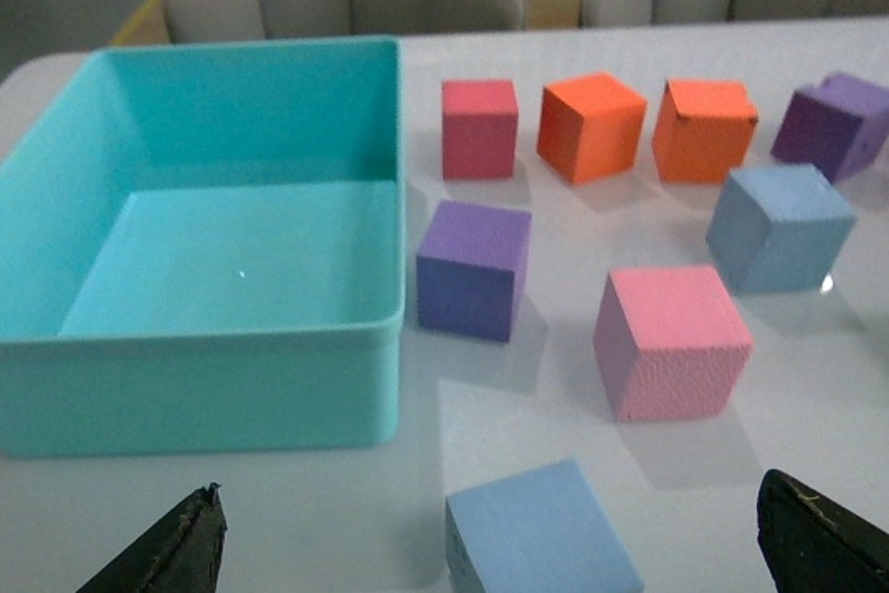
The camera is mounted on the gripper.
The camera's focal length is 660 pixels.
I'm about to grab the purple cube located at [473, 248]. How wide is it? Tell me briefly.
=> Best guess: 6.1 cm.
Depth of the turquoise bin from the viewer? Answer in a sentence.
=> The turquoise bin sits about 46.4 cm away.
